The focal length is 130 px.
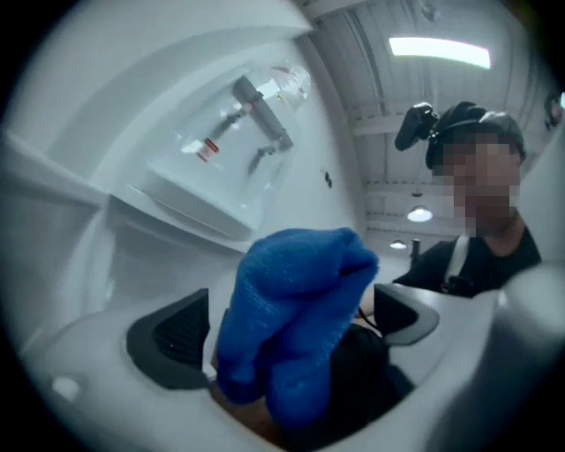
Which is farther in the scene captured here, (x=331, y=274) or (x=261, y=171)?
(x=261, y=171)

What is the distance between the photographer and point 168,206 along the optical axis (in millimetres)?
150

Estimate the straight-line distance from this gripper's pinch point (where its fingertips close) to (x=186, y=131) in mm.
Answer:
292

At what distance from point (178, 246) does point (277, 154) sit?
0.349 metres

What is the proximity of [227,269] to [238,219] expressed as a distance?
16.6 centimetres

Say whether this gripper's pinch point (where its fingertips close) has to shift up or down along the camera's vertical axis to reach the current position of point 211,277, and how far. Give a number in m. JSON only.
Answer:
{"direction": "down", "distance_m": 0.071}

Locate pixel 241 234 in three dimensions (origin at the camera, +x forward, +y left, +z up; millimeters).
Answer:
(262, 90, -16)

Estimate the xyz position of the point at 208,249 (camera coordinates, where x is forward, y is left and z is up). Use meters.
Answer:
(0.267, 0.169, -0.051)

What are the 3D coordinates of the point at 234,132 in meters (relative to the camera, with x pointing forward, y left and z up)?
(0.255, 0.116, 0.213)

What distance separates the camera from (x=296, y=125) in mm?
389

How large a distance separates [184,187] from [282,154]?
313 millimetres

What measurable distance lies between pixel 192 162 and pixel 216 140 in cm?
7.3

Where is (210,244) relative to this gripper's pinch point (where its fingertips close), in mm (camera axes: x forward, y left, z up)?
(156, 172, 15)

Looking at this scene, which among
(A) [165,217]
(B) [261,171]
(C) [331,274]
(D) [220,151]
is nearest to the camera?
(C) [331,274]

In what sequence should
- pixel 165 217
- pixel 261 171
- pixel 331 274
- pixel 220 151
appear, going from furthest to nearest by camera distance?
pixel 261 171
pixel 220 151
pixel 165 217
pixel 331 274

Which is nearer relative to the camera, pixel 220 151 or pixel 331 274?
pixel 331 274

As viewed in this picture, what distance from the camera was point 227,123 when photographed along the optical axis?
0.771 ft

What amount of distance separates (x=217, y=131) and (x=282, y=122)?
206 mm

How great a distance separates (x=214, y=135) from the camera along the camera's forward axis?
8.72 inches

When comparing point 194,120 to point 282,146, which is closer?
point 194,120

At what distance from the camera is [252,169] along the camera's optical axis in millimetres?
316

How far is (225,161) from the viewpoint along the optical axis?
0.254 metres

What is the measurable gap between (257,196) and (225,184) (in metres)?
0.091

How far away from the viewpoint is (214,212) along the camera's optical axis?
0.194 meters

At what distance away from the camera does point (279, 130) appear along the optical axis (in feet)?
1.118

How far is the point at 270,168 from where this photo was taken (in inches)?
14.18

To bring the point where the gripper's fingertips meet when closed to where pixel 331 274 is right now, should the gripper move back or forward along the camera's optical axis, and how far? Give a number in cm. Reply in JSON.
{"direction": "back", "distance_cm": 3.0}
